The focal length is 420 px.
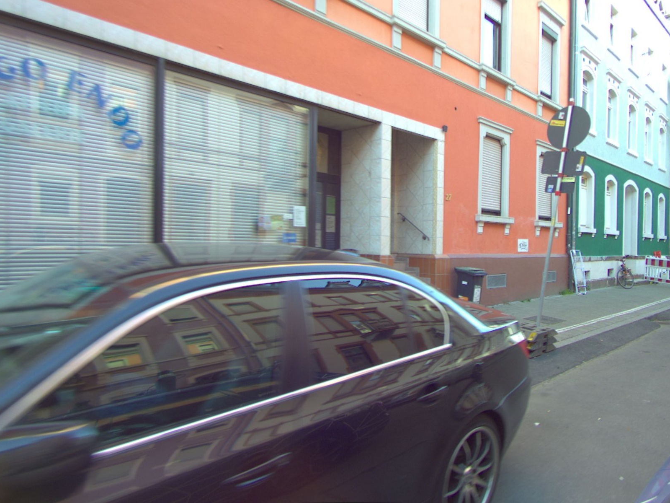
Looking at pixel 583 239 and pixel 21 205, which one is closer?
pixel 21 205

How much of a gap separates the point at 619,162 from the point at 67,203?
1700 centimetres

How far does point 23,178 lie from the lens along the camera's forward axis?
14.0 feet

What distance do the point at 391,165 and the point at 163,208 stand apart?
3.99m

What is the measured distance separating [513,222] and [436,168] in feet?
10.6

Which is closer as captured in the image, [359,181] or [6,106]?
[6,106]

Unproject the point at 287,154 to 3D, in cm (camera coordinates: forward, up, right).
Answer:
(620, 140, -71)

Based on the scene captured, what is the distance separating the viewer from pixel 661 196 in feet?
60.8

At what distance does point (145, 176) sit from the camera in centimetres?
502

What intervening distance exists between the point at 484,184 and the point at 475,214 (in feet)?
3.01

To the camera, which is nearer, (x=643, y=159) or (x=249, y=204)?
(x=249, y=204)

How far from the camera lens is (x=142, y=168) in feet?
16.4

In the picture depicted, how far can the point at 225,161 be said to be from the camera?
5.63 metres

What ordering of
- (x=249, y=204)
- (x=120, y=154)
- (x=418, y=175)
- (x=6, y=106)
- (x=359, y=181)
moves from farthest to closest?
(x=418, y=175)
(x=359, y=181)
(x=249, y=204)
(x=120, y=154)
(x=6, y=106)

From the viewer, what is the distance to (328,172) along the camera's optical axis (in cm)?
770

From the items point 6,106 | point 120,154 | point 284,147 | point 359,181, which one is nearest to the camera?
point 6,106

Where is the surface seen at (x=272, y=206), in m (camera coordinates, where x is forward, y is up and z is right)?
(6.06, 0.63, -0.90)

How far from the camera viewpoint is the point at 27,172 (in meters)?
4.31

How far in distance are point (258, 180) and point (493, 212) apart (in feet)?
20.2

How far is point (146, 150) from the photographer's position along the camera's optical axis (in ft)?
16.4

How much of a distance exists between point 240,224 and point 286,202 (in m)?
0.80

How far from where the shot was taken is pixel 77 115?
4485 millimetres

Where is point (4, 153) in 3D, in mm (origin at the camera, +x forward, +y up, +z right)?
(4211, 930, -3240)
